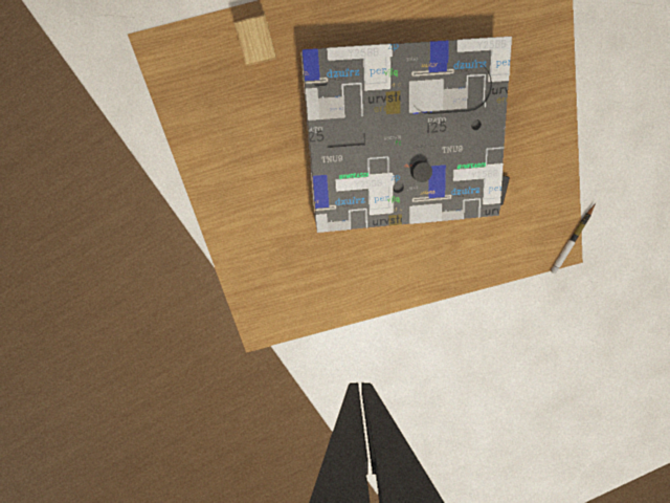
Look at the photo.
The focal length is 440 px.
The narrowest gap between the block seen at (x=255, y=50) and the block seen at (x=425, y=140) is 1.0 inches.
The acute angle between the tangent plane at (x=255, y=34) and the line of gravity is 90°.
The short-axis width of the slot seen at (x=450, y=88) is 1.9 inches.
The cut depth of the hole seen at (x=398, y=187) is 0.2 inches.
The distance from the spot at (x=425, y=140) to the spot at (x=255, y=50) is 7.6 inches.
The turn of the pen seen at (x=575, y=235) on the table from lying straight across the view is 67°.
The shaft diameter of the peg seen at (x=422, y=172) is 0.8 inches.
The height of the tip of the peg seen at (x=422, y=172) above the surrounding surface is 0.5 inches.
